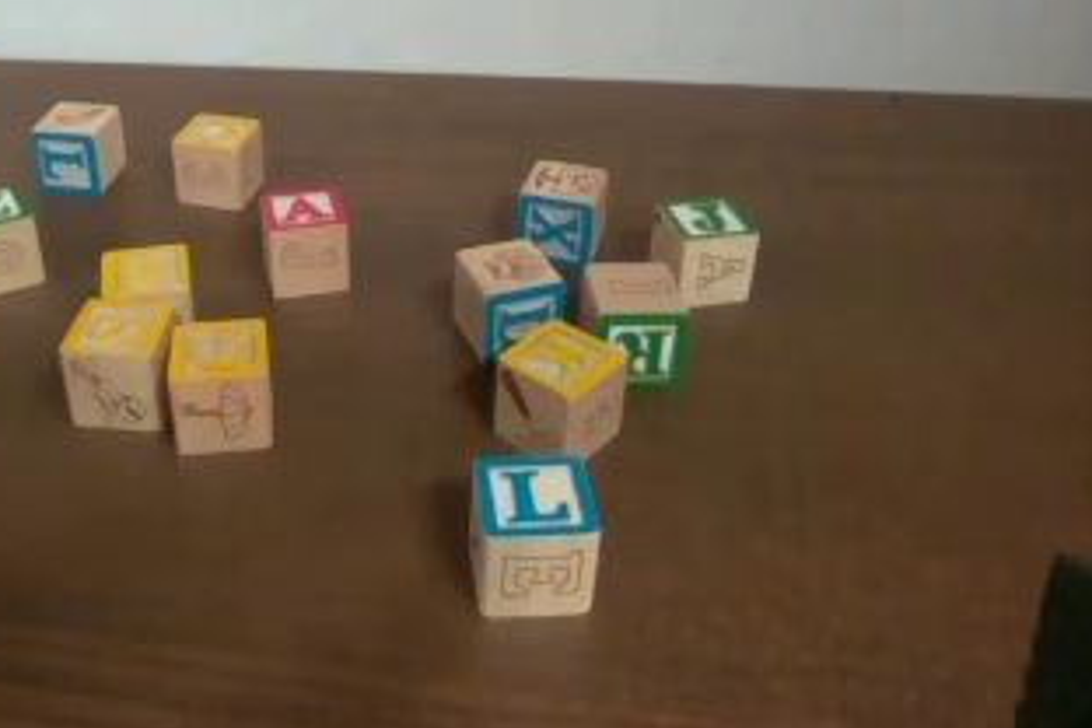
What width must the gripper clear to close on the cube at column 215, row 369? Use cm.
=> 3.0 cm
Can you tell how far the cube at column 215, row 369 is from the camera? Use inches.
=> 14.0 in
